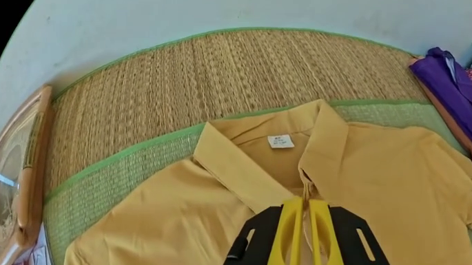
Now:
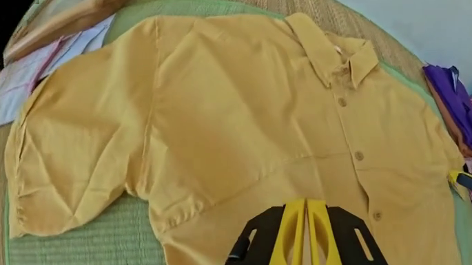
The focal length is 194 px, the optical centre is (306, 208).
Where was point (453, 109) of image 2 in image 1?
[460, 117]
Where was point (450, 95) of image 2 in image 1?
[452, 97]
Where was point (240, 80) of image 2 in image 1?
out of view
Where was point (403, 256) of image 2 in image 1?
out of view
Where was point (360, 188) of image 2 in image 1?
out of view
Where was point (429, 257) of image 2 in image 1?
out of view
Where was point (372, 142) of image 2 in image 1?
out of view
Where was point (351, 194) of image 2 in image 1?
out of view
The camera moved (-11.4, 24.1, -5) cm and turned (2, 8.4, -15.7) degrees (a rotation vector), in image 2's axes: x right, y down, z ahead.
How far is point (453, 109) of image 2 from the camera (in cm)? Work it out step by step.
In image 1: (460, 117)
Lens distortion: too large to triangulate
Estimated depth ~ 54.4 cm
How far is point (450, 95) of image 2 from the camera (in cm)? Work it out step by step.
In image 1: (452, 97)
Lens distortion: too large to triangulate
Estimated depth ~ 54.9 cm
